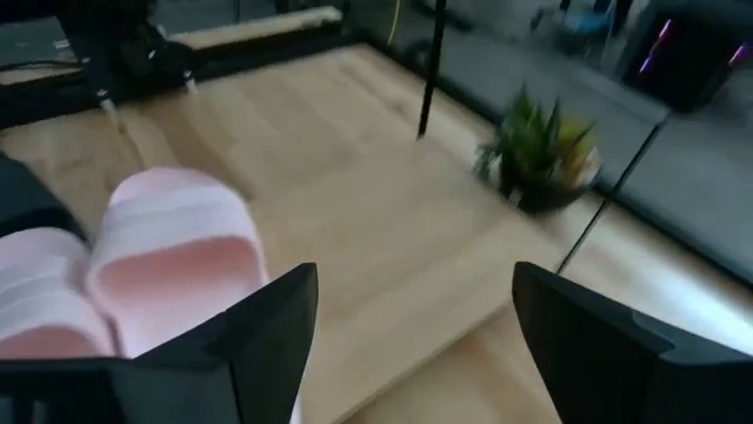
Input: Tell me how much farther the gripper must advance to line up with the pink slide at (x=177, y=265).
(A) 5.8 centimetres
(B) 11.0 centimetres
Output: (B) 11.0 centimetres
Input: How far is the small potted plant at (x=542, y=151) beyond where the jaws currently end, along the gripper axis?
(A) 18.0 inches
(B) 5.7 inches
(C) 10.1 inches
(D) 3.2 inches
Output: (C) 10.1 inches
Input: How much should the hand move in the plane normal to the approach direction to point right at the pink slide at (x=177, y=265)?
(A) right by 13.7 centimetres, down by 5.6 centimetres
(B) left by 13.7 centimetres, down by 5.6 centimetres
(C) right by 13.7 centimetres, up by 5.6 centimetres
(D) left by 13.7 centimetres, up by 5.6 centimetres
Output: (B) left by 13.7 centimetres, down by 5.6 centimetres
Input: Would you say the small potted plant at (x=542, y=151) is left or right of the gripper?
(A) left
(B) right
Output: (B) right
